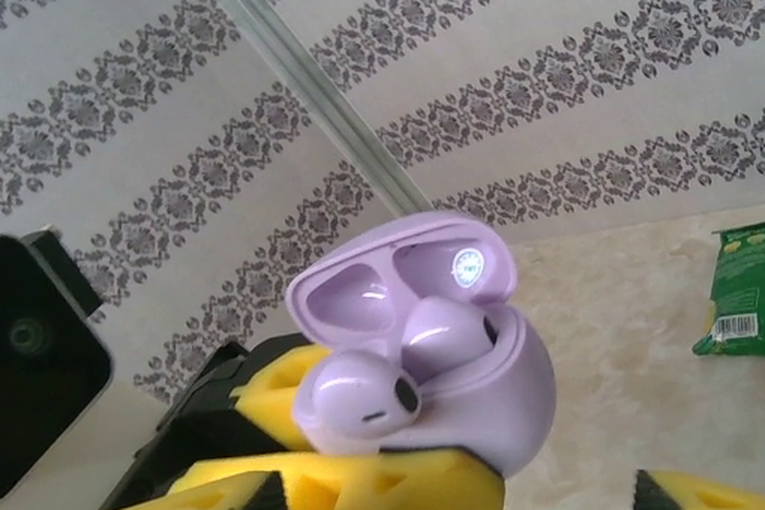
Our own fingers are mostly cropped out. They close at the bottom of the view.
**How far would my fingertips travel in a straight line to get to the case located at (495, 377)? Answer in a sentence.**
The gap from the gripper tips to the case located at (495, 377) is around 2.0 cm.

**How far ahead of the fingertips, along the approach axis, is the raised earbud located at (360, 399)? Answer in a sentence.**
The axial distance from the jaws to the raised earbud located at (360, 399) is 1.4 cm.

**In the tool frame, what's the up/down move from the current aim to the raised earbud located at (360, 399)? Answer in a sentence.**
In gripper coordinates, the vertical delta from the gripper's pointing axis to the raised earbud located at (360, 399) is 0.9 cm up.

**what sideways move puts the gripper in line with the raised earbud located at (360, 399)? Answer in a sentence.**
The left-right offset of the raised earbud located at (360, 399) with respect to the end effector is 1.7 cm to the left.

